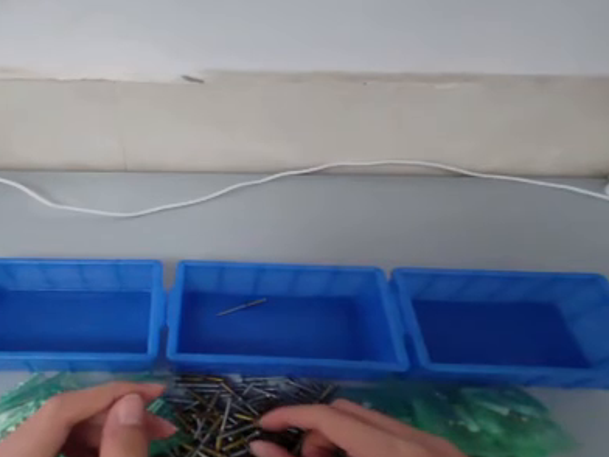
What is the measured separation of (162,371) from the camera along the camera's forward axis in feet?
1.03

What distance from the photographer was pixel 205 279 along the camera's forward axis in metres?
0.35

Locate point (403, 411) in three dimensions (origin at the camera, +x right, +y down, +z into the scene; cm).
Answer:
(5.8, 14.9, 31.4)

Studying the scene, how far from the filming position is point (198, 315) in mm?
352

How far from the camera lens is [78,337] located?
0.33 m

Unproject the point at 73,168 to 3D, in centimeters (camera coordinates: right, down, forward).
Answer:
(-22.4, -7.9, 44.0)

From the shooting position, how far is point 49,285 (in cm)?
33.1

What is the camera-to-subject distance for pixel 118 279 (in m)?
0.34

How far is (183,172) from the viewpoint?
468 mm

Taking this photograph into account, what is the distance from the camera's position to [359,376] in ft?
1.14

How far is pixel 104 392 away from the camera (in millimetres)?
196
